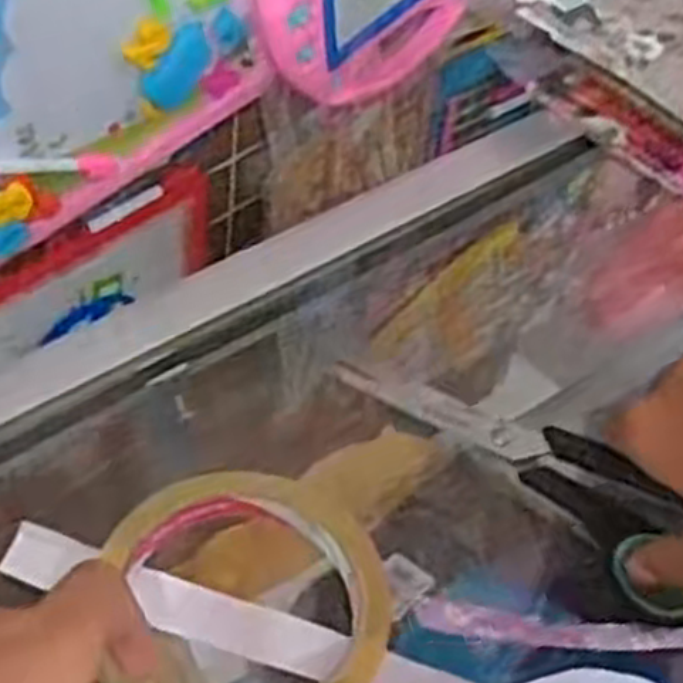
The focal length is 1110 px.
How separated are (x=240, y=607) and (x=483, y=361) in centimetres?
24.4

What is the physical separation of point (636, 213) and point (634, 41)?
0.08 meters

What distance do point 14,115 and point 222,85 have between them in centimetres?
17.0

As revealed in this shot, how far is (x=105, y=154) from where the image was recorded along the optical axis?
0.74m

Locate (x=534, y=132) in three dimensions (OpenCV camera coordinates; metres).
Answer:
(0.094, -0.102, 0.547)

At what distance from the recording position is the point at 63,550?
0.37 meters

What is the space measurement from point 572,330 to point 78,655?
1.170 ft

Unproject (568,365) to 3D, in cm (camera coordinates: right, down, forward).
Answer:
(11.1, 1.2, 55.0)

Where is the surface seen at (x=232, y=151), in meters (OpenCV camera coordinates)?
(-0.087, -0.150, 0.871)

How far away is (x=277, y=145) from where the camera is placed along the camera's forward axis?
870 millimetres

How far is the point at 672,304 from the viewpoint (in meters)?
0.53

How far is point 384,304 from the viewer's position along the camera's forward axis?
22.47 inches

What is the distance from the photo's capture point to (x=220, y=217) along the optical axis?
2.968 feet

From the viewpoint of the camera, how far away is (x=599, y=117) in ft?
1.74

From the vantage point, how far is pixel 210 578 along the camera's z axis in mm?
573

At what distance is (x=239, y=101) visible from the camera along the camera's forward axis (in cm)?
81.1
